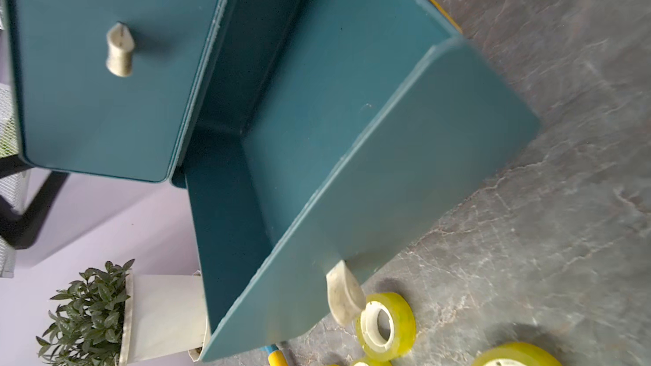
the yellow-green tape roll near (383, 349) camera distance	9 in
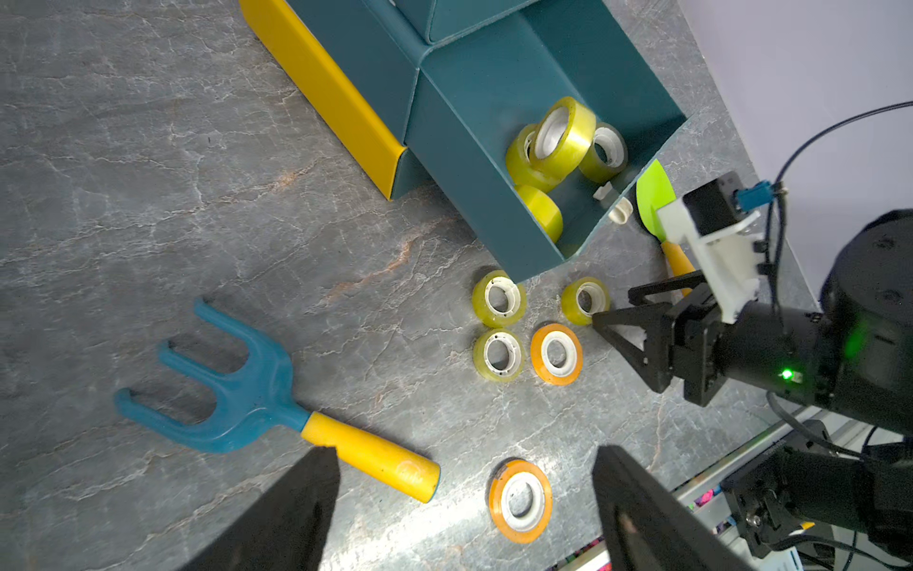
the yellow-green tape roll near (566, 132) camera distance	8 in
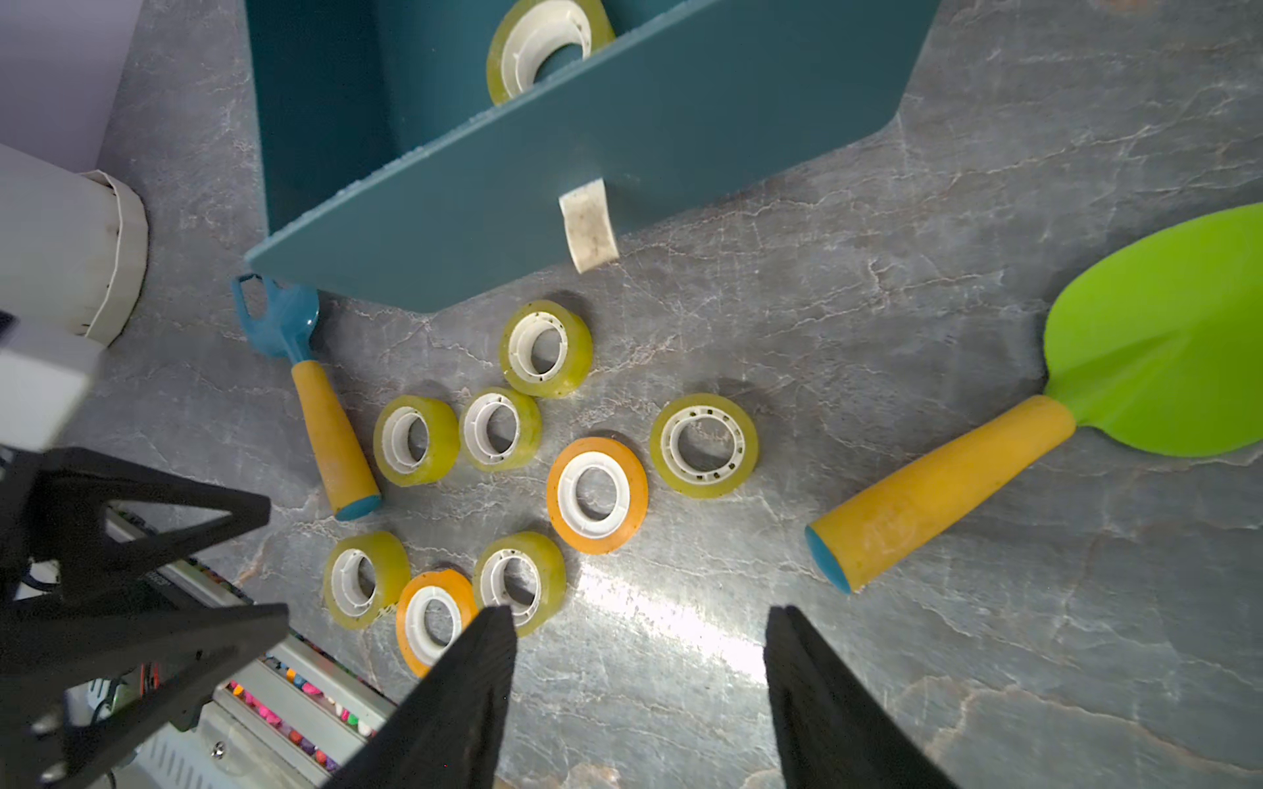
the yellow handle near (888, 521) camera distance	6 in
